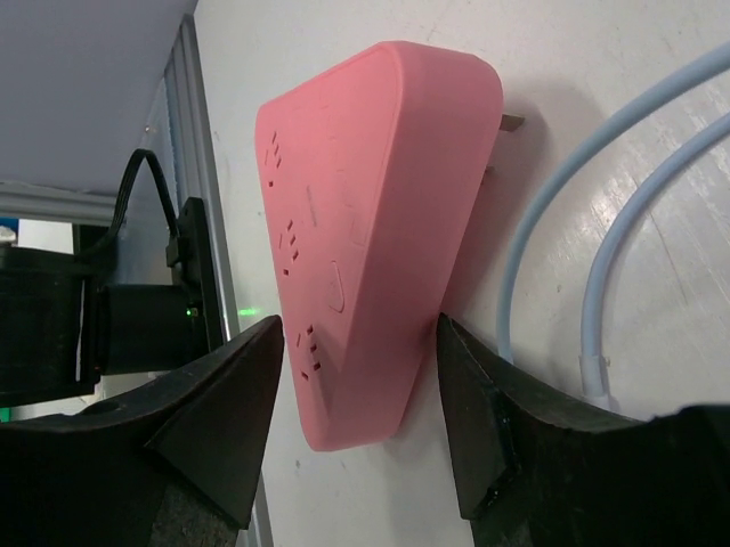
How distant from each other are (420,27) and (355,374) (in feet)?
0.426

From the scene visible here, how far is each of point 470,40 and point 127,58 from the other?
432 millimetres

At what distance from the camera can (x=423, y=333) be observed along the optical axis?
136mm

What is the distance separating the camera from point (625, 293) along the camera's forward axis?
0.107 m

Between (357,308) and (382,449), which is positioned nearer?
(357,308)

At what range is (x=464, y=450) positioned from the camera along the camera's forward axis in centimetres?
10.0

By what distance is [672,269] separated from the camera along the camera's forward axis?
100mm

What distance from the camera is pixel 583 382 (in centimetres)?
11.5

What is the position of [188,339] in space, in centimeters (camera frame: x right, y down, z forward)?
(-12.9, 4.7, 31.1)

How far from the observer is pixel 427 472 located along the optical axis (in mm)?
157

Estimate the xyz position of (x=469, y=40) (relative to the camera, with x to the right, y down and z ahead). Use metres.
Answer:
(0.032, -0.078, 0.150)

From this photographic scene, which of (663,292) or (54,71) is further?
(54,71)

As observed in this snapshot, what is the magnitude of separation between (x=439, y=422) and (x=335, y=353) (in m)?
0.047

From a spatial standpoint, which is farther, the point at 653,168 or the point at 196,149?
the point at 196,149

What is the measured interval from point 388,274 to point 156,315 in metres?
0.237

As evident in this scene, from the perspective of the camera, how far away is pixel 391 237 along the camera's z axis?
0.378 feet

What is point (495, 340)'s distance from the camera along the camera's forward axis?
0.136 meters

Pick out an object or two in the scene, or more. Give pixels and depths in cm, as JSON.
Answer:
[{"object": "strip", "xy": [365, 228], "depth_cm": 11.6}]
